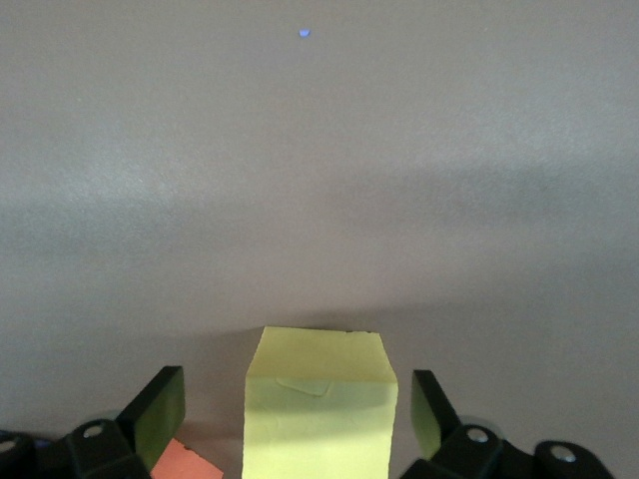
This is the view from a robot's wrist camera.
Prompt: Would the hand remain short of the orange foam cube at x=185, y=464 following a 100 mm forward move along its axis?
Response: no

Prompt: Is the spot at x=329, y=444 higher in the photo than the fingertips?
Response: No.

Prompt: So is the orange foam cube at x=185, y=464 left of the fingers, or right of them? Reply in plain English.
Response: The orange foam cube at x=185, y=464 is positioned to the gripper's left.

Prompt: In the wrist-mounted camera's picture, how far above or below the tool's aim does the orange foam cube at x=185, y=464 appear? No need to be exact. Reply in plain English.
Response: In the gripper frame, the vertical correction needed to align with the orange foam cube at x=185, y=464 is 67 mm down.

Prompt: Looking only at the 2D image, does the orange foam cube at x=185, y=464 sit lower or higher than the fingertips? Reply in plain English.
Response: The orange foam cube at x=185, y=464 is lower in the 2D image.

